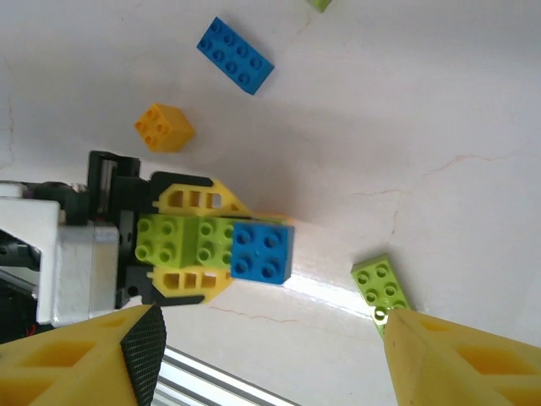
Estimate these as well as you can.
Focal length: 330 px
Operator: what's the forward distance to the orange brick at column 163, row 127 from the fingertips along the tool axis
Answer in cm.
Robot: 21.8 cm.
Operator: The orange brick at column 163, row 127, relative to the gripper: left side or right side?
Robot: Left.
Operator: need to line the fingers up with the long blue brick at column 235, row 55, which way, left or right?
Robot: Left.
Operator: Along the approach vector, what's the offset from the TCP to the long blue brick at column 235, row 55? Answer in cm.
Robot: 24.0 cm.
